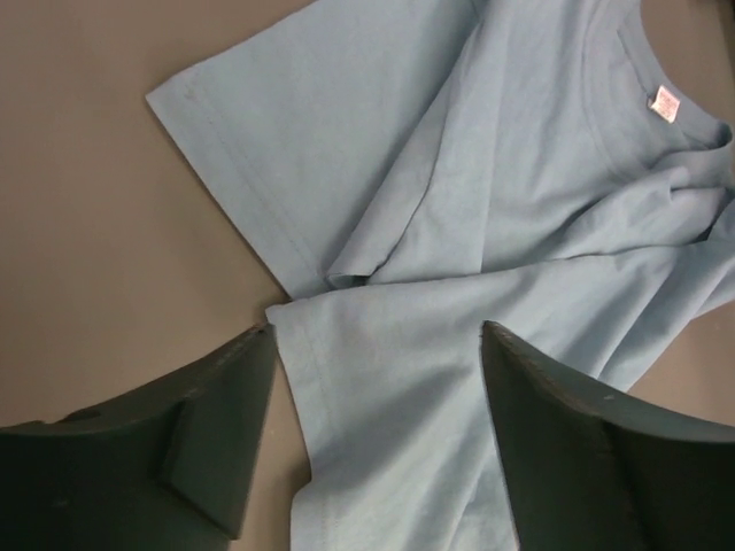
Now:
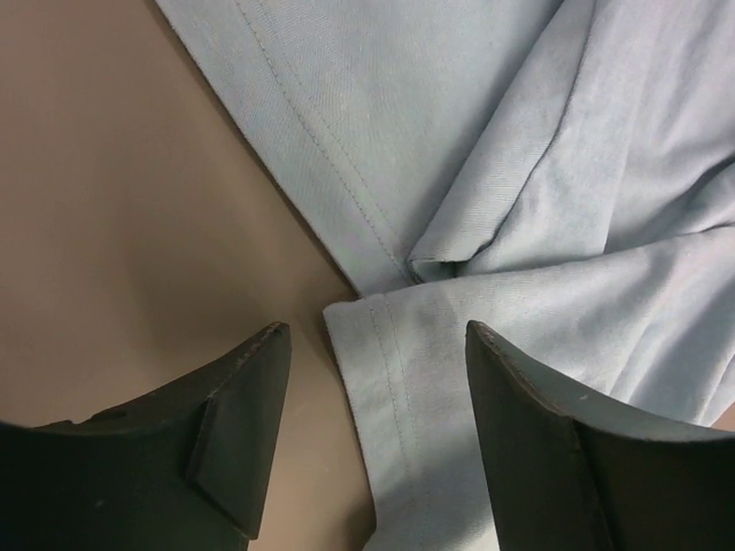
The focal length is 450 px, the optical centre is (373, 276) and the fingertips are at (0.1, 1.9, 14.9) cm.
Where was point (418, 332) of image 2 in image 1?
[333, 325]
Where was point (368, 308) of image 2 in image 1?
[297, 308]
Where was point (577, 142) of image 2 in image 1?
[444, 194]
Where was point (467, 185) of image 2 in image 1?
[366, 224]
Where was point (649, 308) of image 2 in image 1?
[512, 311]
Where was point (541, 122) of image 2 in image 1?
[416, 180]
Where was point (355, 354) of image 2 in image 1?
[289, 341]
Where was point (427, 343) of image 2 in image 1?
[341, 334]
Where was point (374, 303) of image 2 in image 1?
[302, 305]
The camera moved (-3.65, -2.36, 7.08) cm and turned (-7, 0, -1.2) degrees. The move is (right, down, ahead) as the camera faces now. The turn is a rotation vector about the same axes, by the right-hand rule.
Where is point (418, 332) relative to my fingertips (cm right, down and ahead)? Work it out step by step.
Same point in image 1: (333, 325)
Lens distortion: small
Without the rotation = (333, 325) rotated by (7, 0, 1.2) degrees = (333, 269)
Parallax in x = 333 - 418 = -85 px
Pixels from centre = 333 - 373 = -40 px
Depth = (focal length * move right - pixels from centre * move ahead) / parallax = (450 * (-3.65) - (-40) * 7.08) / (-85) = (-1642.5 - (-283.2)) / (-85) = -1359.3 / (-85) = 16.0 cm
Right of the camera = (x - centre x) * depth / focal length = (418 - 373) * 16.0 / 450 = 1.6 cm
Down from the camera = (y - centre y) * depth / focal length = (332 - 276) * 16.0 / 450 = 2.0 cm
From the fingertips = (right, down, depth) - fingertips = (1.6, 2.0, 16.0) - (0.1, 1.9, 14.9) = (1.5, 0.1, 1.1) cm
Would the fingertips close on that exact spot? maybe
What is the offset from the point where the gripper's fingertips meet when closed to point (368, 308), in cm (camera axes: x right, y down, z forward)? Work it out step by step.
Same point in image 1: (297, 308)
Lens distortion: small
Without the rotation = (297, 308) rotated by (7, 0, 1.2) degrees = (297, 251)
Parallax in x = 297 - 368 = -71 px
Pixels from centre = 297 - 373 = -76 px
Depth = (focal length * move right - pixels from centre * move ahead) / parallax = (450 * (-3.65) - (-76) * 7.08) / (-71) = (-1642.5 - (-538.08)) / (-71) = -1104.42 / (-71) = 15.6 cm
Right of the camera = (x - centre x) * depth / focal length = (368 - 373) * 15.6 / 450 = -0.2 cm
Down from the camera = (y - centre y) * depth / focal length = (308 - 276) * 15.6 / 450 = 1.1 cm
From the fingertips = (right, down, depth) - fingertips = (-0.2, 1.1, 15.6) - (0.1, 1.9, 14.9) = (-0.3, -0.8, 0.7) cm
Would the fingertips close on that exact spot? maybe
